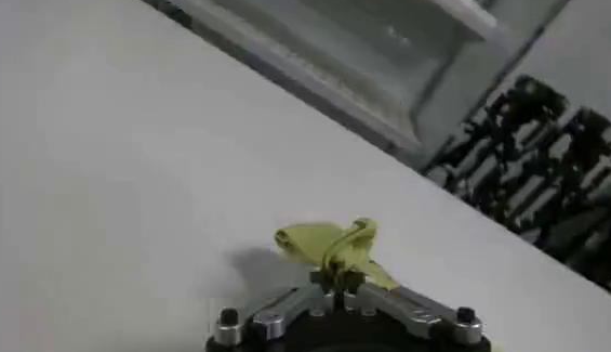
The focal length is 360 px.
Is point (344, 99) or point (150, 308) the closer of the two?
point (150, 308)

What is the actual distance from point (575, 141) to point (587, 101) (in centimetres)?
48.4

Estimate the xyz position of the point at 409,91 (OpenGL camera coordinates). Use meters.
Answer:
(0.400, 0.324, -1.376)

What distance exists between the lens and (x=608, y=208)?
1239mm

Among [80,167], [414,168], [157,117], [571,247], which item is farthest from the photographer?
[571,247]

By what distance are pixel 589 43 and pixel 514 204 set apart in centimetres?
75.9

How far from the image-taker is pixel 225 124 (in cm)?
40.7

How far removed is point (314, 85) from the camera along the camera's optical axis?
103.5 centimetres

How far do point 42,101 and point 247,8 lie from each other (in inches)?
45.01

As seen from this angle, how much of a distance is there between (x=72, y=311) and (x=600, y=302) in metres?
0.786

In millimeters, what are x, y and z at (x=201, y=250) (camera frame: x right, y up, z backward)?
(-71, -51, -245)

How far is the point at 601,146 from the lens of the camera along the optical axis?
1.134 m

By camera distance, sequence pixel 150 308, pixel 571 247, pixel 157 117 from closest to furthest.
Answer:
1. pixel 150 308
2. pixel 157 117
3. pixel 571 247

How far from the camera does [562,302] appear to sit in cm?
51.3

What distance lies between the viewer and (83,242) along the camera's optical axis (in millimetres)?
205

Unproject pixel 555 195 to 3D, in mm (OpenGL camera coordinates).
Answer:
(937, -73, -1302)

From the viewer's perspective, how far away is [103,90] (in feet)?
1.096

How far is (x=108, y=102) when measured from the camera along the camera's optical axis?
32.4 centimetres

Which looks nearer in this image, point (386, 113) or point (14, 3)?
point (14, 3)

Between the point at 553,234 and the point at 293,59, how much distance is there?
123.0 cm

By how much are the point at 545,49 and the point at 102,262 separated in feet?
5.752

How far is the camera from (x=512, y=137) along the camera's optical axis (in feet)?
3.614

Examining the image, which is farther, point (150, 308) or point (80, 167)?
point (80, 167)
